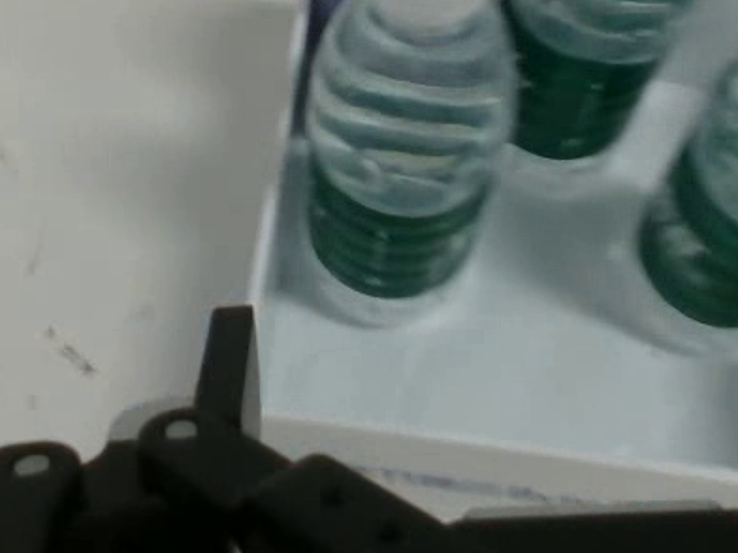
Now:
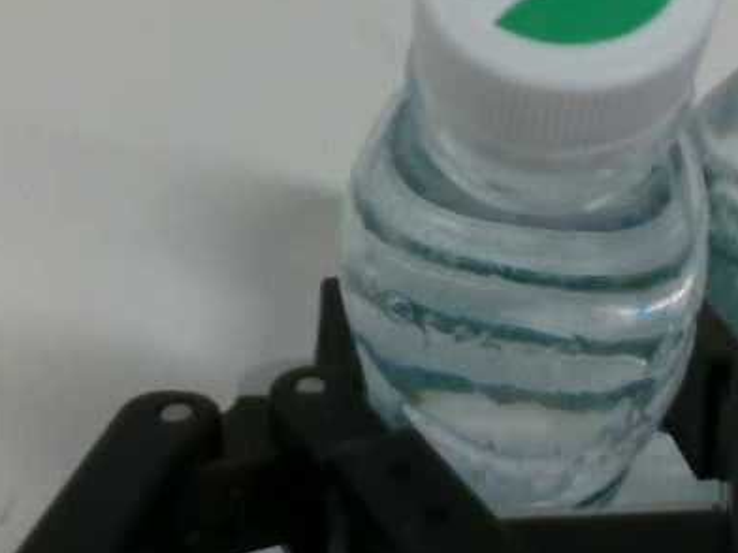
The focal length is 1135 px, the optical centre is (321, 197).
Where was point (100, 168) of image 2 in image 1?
out of view
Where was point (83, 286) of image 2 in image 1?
[74, 94]
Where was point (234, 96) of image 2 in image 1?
out of view
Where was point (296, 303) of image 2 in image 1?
[251, 97]
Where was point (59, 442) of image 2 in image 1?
[67, 212]
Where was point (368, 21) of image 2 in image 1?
out of view
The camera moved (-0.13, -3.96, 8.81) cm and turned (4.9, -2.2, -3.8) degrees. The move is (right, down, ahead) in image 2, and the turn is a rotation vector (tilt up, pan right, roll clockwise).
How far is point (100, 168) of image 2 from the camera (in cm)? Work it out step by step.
Same point in image 1: out of view, so can't triangulate
Depth: about 42.0 cm
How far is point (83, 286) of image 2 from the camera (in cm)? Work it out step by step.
Same point in image 1: (74, 94)
Lens distortion: small
Corrected for the turn = (74, 94) rotated by (-4.9, 2.2, 3.8) degrees = (124, 177)
Disparity in y = 177 - 286 = -109 px
Pixels from centre = 177 - 197 = -20 px
Depth = (focal length * move down - pixels from centre * move ahead) / disparity = (1135 * (-3.96) - (-20) * 8.81) / (-109) = (-4494.6 - (-176.2)) / (-109) = -4318.4 / (-109) = 39.6 cm
